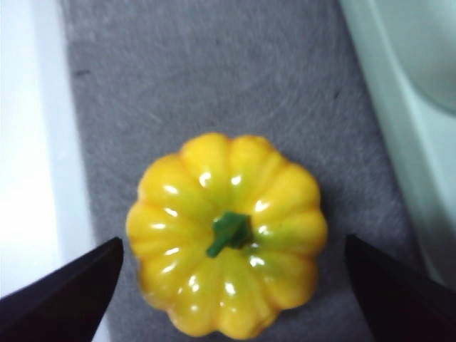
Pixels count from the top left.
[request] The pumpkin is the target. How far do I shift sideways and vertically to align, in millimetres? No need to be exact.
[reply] left by 3 millimetres, then up by 13 millimetres
